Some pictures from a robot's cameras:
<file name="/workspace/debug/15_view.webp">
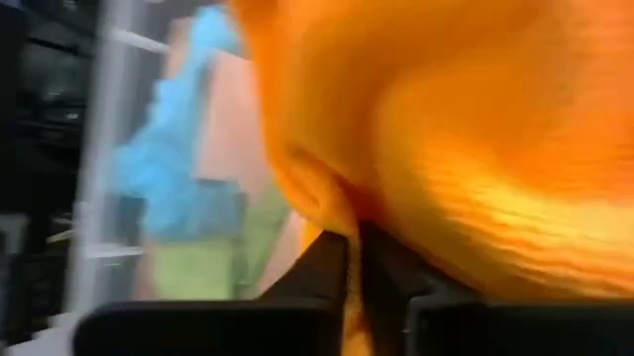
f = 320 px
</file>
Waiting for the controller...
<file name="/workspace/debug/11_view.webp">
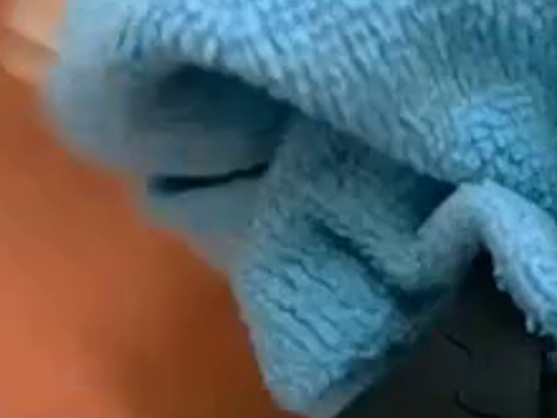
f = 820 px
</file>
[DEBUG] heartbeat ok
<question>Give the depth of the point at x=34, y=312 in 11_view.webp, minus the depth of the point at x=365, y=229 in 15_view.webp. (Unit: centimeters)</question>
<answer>9.9 cm</answer>
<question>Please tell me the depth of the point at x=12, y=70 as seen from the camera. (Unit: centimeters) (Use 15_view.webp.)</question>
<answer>~59.7 cm</answer>
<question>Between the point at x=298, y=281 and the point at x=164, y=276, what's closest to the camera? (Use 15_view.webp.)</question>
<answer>The point at x=298, y=281</answer>
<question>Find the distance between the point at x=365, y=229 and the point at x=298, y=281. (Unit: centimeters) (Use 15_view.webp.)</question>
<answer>~3.6 cm</answer>
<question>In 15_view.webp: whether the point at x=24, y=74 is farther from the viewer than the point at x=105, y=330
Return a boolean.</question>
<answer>True</answer>
